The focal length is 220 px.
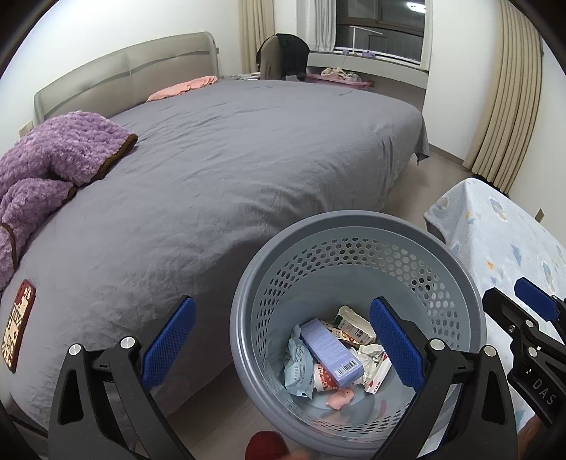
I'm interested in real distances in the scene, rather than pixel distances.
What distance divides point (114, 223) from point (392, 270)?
15.88 inches

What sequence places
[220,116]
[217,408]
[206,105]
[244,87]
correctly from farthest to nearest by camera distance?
[244,87] → [206,105] → [220,116] → [217,408]

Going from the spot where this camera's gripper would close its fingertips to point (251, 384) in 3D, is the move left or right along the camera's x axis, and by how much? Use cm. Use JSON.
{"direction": "left", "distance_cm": 2.3}

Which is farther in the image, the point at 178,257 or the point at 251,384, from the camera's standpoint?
the point at 178,257

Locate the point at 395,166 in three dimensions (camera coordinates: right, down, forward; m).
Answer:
(0.405, -0.256, 0.684)

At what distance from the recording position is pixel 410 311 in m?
0.276

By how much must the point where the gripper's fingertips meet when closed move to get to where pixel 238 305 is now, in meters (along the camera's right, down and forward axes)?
(-0.038, 0.024, 0.047)

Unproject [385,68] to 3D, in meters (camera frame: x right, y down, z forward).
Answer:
(1.018, -1.686, 1.499)

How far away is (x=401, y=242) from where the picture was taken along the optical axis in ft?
0.838

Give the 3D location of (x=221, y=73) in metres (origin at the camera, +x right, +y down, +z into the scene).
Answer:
(-0.729, -1.904, 1.935)

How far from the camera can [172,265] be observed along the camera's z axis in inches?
8.46

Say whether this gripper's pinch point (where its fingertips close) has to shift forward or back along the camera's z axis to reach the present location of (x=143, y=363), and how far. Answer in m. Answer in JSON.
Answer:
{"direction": "back", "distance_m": 0.075}

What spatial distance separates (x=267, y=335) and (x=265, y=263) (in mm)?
98

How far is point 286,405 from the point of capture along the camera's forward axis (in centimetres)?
12.9

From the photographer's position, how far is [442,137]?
1.436 m

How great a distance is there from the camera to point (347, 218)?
0.845 feet

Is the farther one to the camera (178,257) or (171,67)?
(171,67)

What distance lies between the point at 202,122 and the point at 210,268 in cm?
48.4

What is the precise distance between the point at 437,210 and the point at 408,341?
0.591 metres

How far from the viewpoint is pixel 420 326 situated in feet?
0.820

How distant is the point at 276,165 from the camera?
1.086ft

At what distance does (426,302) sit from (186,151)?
1.589 feet

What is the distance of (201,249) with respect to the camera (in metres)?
0.235

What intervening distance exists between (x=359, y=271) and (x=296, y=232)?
139 mm

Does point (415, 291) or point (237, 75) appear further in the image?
point (237, 75)

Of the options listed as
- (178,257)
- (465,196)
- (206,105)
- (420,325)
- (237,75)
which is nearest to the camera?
(178,257)

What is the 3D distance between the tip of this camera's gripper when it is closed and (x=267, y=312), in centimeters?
12.5
